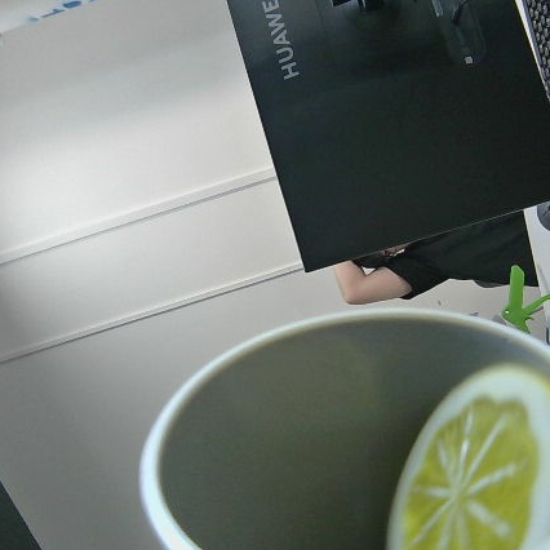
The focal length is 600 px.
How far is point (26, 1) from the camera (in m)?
1.975
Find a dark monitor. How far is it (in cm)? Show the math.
Position in the image: (400, 93)
Edges: (263, 125), (529, 47)
Size in pixels = sqrt((529 - 263)**2 + (125 - 47)**2) = 277 px
Physical size ~ 31.1 cm
Distance = focal length * physical size / size in pixels = 600 * 31.1 / 277 = 67.4 cm
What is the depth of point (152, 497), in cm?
9.9
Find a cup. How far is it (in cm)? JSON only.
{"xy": [276, 452], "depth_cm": 13.5}
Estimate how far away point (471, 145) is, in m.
0.668
